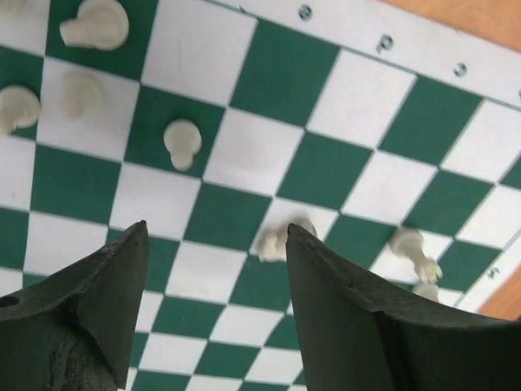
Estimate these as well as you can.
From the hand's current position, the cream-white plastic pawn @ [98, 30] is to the left.
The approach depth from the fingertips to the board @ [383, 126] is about 4.9 cm.
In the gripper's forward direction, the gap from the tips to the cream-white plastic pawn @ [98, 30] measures 3.0 cm.
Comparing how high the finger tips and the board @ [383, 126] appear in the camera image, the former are lower.
